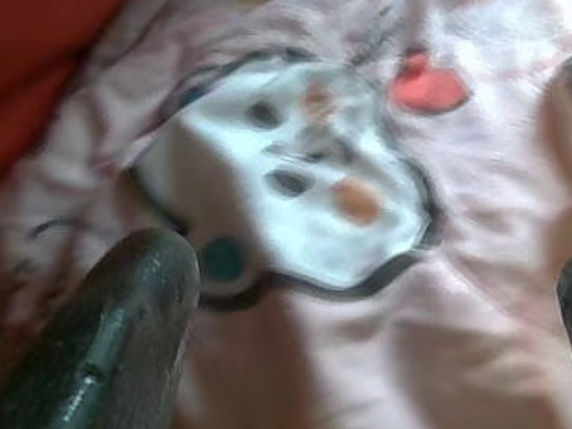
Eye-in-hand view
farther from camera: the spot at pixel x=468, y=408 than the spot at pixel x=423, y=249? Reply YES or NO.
NO

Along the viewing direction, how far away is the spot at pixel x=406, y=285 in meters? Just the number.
0.308

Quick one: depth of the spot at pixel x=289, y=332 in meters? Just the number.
0.286

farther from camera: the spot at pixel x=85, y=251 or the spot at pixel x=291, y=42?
spot at pixel x=291, y=42

